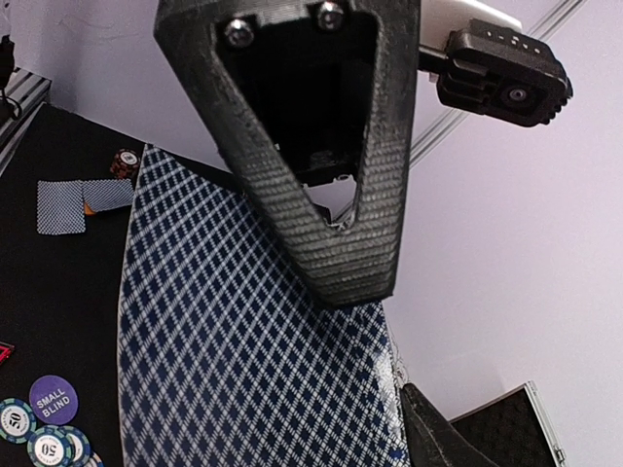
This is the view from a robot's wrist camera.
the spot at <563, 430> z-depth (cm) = 33.5
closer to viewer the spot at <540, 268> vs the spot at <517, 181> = spot at <540, 268>
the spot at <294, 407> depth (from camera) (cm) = 6.4
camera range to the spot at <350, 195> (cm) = 79.6
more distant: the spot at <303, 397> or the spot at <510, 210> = spot at <510, 210>
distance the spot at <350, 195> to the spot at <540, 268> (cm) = 46.7
